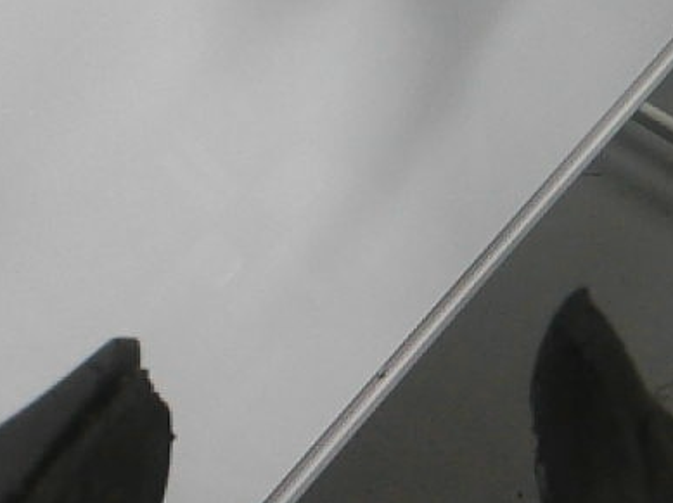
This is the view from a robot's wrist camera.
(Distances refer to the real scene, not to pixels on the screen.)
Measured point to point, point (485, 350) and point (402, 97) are eight hundred eighteen millimetres apart.
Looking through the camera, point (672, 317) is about one thousand one hundred ninety-four millimetres away.
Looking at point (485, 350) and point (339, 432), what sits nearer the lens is point (339, 432).
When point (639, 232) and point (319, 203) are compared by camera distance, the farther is point (639, 232).
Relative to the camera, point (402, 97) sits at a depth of four hundred thirty-four millimetres.
